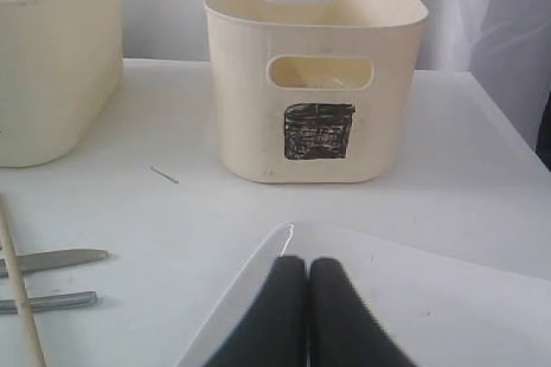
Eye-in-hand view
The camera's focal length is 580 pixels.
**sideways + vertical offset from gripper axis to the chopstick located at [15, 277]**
left by 16.9cm and down by 12.8cm

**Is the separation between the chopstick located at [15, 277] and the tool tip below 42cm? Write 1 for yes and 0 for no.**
1

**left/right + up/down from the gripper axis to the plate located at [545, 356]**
right by 13.7cm and down by 15.4cm

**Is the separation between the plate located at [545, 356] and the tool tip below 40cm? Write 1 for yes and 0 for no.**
1

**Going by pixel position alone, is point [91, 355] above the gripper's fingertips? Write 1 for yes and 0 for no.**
0

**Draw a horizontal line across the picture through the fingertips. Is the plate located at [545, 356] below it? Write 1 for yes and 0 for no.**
1

